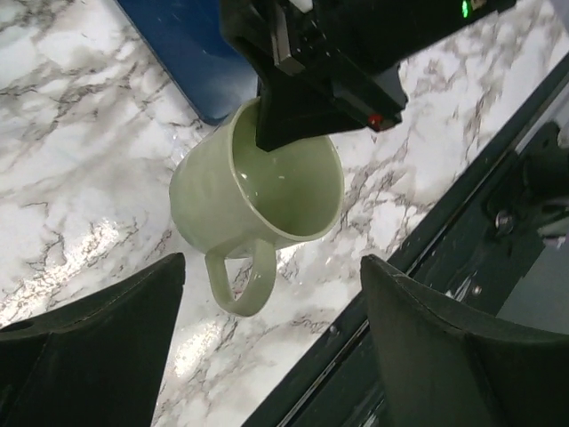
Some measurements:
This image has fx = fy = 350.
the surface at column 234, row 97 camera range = 13.0 in
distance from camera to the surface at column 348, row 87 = 5.6 in
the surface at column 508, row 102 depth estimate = 18.8 in
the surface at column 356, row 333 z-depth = 14.2 in
